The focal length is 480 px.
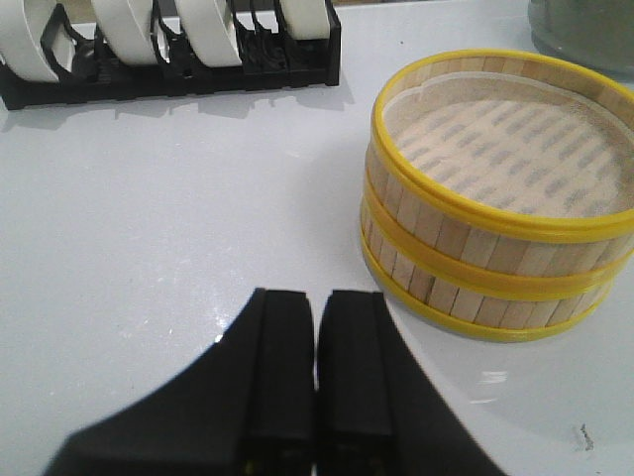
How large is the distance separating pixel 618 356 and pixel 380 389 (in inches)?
14.64

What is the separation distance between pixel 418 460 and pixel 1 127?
0.629 metres

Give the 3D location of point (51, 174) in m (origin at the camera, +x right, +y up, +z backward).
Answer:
(-0.273, 0.043, -0.501)

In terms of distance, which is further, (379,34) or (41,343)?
(379,34)

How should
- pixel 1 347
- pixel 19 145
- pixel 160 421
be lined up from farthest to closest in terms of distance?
pixel 19 145, pixel 1 347, pixel 160 421

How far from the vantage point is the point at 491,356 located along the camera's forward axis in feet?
1.212

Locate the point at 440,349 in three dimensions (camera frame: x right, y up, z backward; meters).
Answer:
(0.093, -0.102, -0.372)

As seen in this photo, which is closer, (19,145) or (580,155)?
(580,155)

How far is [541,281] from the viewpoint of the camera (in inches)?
12.73

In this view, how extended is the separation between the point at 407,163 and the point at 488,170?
0.089 m

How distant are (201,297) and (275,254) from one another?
75 millimetres

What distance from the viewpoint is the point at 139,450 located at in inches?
2.45

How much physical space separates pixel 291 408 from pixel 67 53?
25.62 inches

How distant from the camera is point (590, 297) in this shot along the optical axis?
35.7cm

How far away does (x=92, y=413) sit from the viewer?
0.334 metres

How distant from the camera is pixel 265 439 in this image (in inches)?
2.80

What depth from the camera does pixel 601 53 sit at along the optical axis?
2.047 feet

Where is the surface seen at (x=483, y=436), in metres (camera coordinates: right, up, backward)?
(0.112, -0.148, -0.329)

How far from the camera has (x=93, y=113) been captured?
0.577 metres

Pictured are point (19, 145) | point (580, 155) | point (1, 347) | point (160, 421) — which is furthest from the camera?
point (19, 145)

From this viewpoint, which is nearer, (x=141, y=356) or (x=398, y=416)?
(x=398, y=416)

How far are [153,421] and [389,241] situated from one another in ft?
1.037

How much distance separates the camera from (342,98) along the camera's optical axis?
61.1 cm
